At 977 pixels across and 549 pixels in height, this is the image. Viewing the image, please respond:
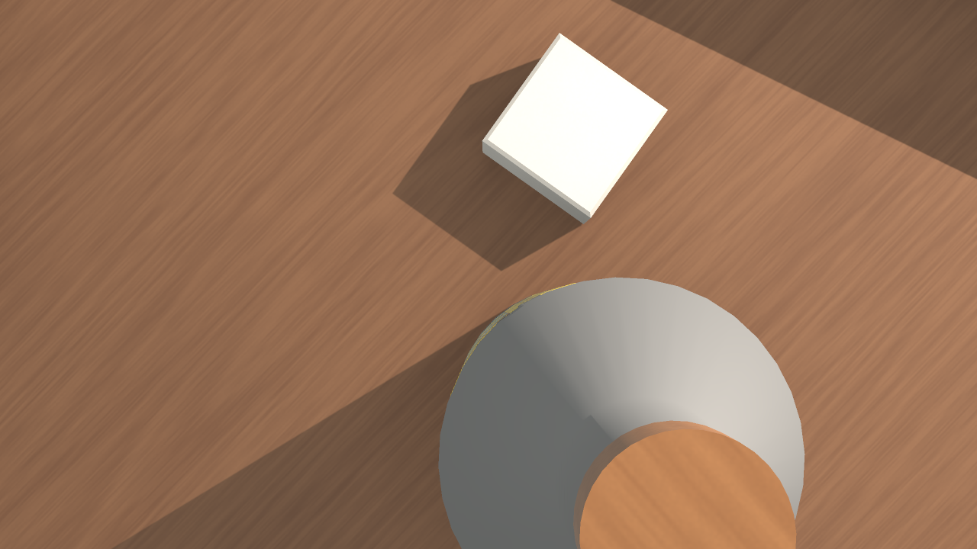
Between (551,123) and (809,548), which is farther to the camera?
(809,548)

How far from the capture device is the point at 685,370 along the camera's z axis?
30.8 cm

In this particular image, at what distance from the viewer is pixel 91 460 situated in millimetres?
531

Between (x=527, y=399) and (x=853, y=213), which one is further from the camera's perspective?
(x=853, y=213)

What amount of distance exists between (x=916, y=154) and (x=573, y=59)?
0.397ft

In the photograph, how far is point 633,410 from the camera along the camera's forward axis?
0.902 feet

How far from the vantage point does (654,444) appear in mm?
230

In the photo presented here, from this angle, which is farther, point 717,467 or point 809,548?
point 809,548

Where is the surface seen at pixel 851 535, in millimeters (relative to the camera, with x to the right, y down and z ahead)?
(116, 83, 530)

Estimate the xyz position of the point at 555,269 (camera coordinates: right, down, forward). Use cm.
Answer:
(2.1, -0.2, 53.2)

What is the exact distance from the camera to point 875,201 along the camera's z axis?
532 millimetres

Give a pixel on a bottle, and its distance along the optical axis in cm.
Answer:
[618, 428], 26.2 cm

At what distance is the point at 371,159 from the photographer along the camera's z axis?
0.533 m

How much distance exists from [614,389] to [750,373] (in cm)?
4.2

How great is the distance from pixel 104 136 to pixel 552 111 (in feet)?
0.483

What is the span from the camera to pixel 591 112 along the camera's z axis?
493mm

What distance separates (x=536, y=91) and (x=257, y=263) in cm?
10.9

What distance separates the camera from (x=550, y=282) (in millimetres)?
532
